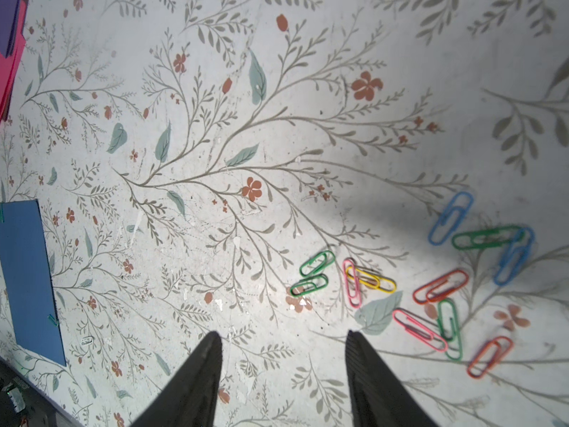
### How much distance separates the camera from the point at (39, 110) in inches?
10.7

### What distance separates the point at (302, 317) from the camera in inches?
6.4

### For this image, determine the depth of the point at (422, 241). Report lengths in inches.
4.9

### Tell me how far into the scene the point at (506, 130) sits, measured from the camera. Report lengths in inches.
4.1

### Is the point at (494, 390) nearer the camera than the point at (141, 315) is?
yep

